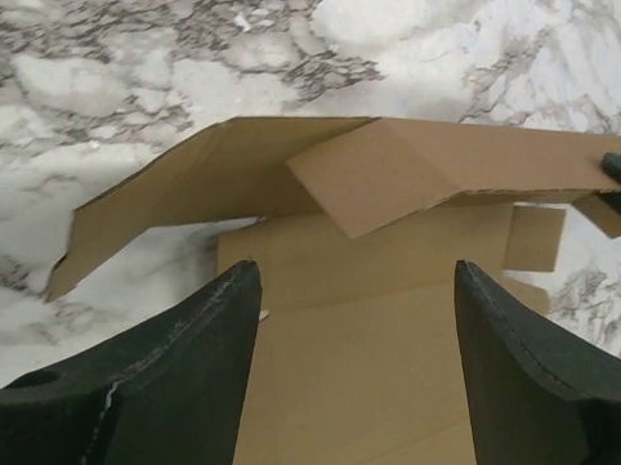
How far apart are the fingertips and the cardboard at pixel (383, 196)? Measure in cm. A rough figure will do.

3 cm

